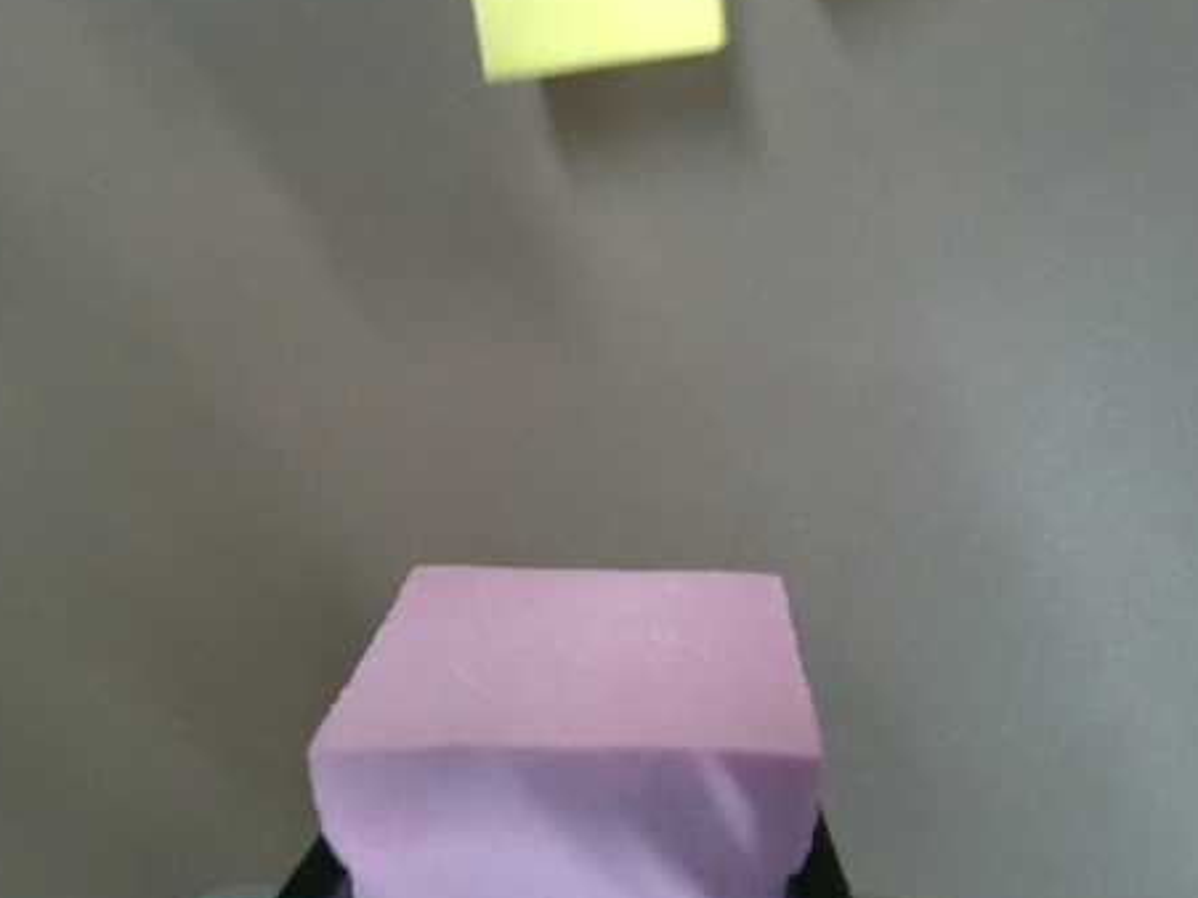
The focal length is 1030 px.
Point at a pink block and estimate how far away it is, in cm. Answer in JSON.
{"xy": [567, 763], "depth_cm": 12.2}
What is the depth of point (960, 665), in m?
0.38
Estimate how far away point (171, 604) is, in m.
0.40
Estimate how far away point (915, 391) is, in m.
0.34
